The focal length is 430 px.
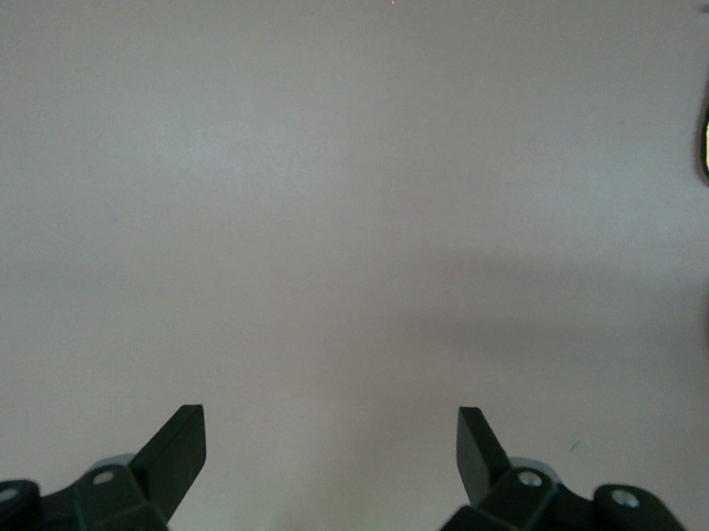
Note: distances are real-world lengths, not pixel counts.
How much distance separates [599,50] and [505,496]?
0.637m

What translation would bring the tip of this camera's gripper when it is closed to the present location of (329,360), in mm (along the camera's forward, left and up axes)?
(472, 32, -71)

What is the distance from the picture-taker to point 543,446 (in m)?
0.644

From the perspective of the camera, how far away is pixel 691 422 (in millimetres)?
629

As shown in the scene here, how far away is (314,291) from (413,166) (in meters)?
0.225

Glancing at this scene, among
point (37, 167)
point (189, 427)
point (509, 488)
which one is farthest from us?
point (37, 167)

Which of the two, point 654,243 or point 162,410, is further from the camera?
point 162,410

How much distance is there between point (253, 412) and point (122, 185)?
38.4 centimetres

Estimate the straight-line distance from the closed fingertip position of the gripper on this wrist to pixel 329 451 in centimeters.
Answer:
54.2

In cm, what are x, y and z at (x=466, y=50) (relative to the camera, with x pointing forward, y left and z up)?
(56.4, -14.4, 29.1)

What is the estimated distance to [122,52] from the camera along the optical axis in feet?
1.909

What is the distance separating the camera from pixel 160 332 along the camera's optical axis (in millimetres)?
641

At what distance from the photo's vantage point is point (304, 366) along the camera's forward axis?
0.639 metres

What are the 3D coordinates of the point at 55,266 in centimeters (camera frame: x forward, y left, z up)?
(63.1, 44.8, 0.6)

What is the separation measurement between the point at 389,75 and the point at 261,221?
264mm

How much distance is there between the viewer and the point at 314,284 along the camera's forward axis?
62.0cm

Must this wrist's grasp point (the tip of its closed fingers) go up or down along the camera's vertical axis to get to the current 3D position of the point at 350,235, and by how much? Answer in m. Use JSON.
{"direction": "up", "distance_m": 0.112}

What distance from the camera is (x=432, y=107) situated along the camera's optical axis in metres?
0.577

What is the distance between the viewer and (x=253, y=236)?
0.613 metres

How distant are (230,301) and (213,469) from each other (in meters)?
0.276

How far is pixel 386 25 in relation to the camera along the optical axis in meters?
0.563

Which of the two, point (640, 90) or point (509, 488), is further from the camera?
point (640, 90)

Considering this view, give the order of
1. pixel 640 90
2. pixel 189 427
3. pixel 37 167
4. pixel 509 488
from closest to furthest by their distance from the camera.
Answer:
pixel 509 488 < pixel 189 427 < pixel 640 90 < pixel 37 167

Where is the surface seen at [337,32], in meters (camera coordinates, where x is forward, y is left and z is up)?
(0.567, 0.027, 0.316)

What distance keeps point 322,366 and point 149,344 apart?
26.5 centimetres

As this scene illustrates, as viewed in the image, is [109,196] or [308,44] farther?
[109,196]

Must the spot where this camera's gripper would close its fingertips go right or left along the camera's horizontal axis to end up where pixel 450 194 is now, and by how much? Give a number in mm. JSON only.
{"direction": "right", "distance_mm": 138}
